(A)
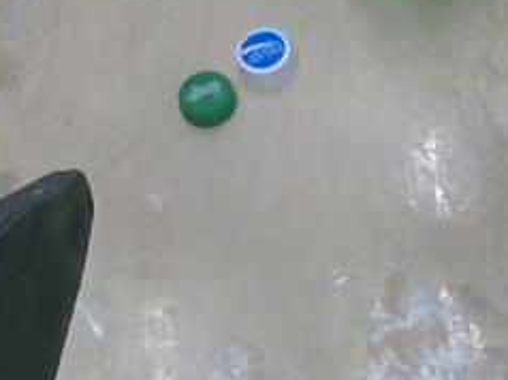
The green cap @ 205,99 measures three centimetres across.
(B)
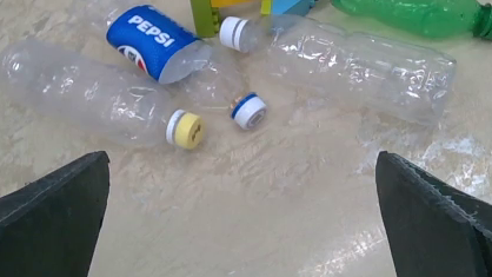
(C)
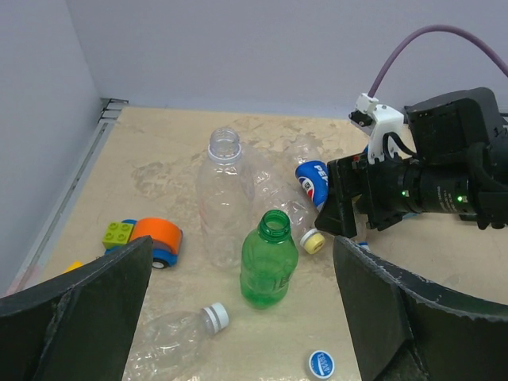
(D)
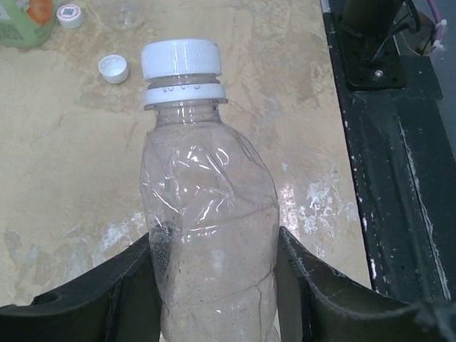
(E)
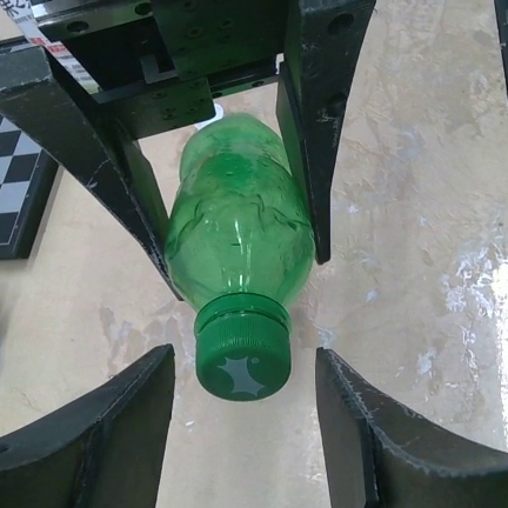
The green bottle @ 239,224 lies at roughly sixteen centimetres from the camera.
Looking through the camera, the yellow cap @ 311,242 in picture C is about forty-two centimetres away.
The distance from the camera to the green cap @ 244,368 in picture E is fourteen centimetres.
